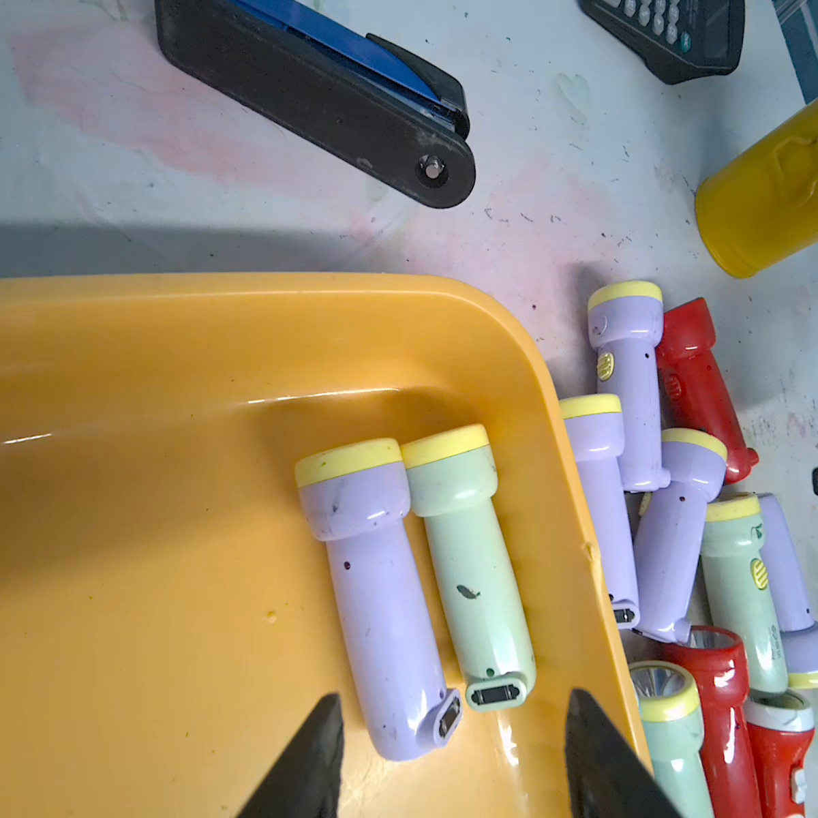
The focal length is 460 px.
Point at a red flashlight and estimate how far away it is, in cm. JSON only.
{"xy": [689, 370], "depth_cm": 31.1}
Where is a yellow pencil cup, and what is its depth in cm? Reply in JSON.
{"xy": [807, 180], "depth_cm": 32.4}
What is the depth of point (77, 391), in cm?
16.9
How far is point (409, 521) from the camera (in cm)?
22.6
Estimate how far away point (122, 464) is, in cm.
18.3
